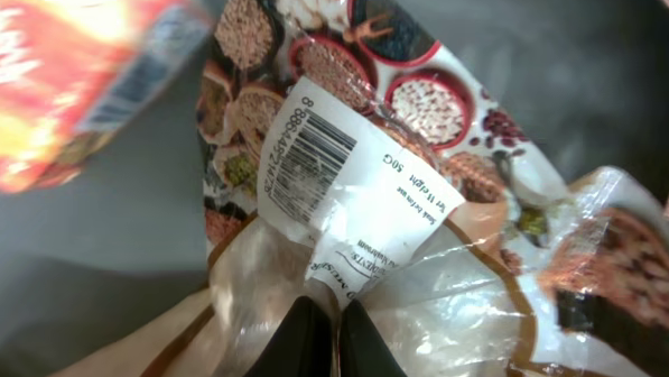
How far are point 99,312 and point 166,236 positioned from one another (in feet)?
0.132

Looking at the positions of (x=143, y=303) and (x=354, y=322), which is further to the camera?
(x=143, y=303)

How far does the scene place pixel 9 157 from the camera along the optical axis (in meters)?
0.099

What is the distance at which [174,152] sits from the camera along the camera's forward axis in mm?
119

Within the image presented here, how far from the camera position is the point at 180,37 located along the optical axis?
10.2 cm

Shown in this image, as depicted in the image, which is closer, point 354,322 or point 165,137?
point 354,322

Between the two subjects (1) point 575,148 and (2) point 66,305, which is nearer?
(1) point 575,148

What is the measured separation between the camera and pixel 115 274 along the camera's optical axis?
0.127 m

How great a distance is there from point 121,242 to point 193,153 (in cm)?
4.1

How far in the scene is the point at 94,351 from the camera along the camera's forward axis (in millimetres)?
133

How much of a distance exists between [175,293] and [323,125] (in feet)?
0.268

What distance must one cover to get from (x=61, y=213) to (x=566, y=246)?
16.1cm

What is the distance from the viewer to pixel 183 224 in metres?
0.122

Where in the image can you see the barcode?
(305,159)

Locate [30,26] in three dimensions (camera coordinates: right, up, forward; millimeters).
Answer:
(-77, 41, 91)

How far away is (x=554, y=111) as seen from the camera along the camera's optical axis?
107 millimetres

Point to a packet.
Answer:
(444, 106)

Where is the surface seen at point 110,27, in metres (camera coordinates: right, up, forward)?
(-0.057, 0.041, 0.091)

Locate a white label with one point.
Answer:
[359,209]

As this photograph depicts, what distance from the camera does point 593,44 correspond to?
0.100m

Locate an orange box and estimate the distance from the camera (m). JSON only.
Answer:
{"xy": [52, 73], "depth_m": 0.094}
